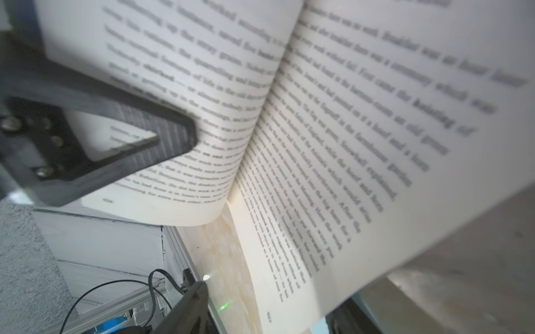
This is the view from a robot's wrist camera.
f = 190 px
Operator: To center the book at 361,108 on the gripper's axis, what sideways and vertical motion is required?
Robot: right: 1.5 inches / up: 3.0 inches
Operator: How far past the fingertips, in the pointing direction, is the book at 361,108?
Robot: 0.7 inches
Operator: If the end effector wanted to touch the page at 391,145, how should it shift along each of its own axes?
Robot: right: 1.9 inches / up: 2.6 inches / forward: 0.3 inches
